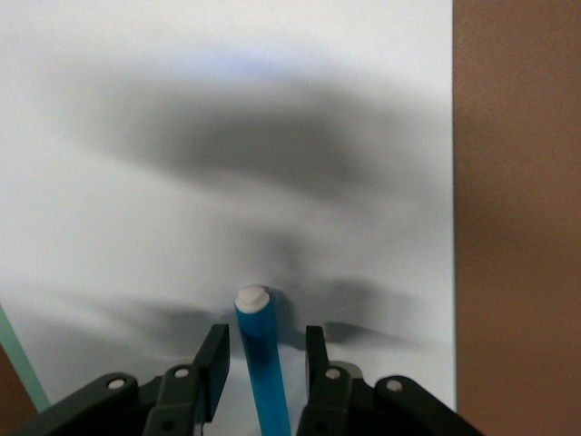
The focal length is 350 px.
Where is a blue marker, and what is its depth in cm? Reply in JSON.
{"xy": [255, 311], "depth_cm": 14.9}
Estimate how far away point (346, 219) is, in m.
0.148
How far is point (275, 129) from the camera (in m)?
0.136
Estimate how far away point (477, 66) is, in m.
0.129
